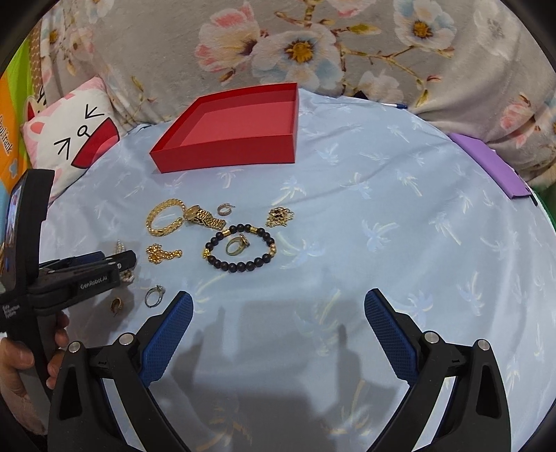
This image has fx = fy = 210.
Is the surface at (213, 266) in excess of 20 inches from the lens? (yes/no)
no
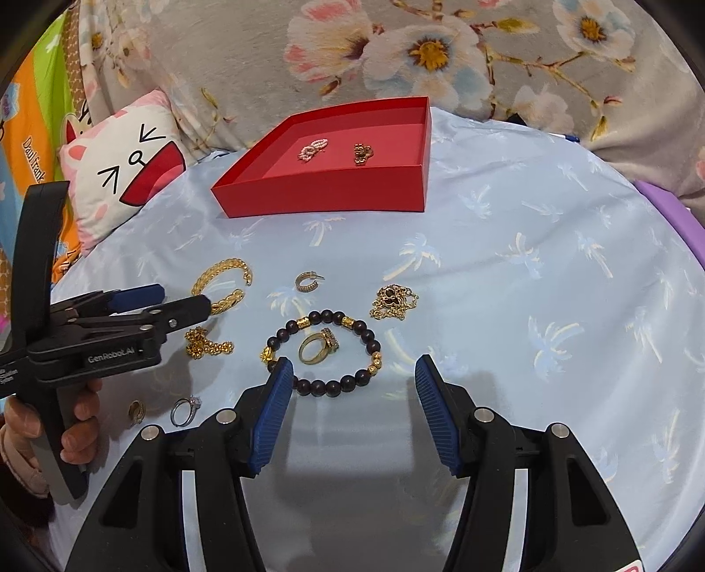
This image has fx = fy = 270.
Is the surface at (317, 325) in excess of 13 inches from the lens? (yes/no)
no
